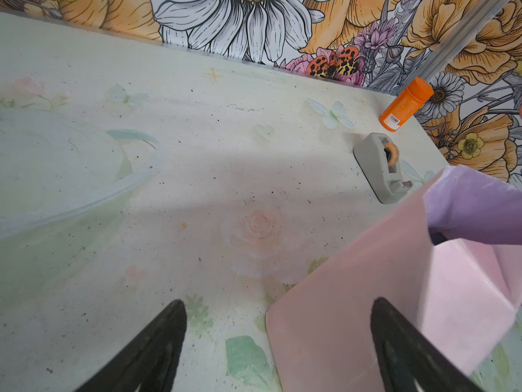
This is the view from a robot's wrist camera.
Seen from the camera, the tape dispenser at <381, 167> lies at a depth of 15 inches.
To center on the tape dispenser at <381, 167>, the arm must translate right.
